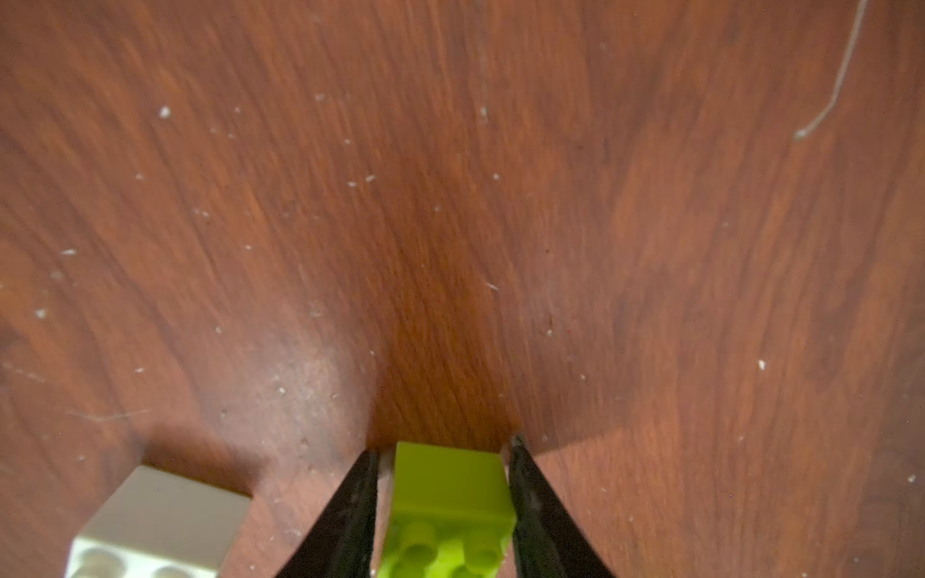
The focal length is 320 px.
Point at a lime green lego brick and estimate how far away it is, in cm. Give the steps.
Location: (454, 518)
Edges: (391, 509), (514, 525)
Size in the image = sqrt((514 - 391)^2 + (525 - 509)^2) = 124 px
Physical size ≈ 2.9 cm
Depth = focal length * physical size / size in the image = 320 * 2.9 / 124 = 7.5 cm
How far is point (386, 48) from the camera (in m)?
0.06
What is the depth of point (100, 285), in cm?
7.1
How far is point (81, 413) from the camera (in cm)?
8.1
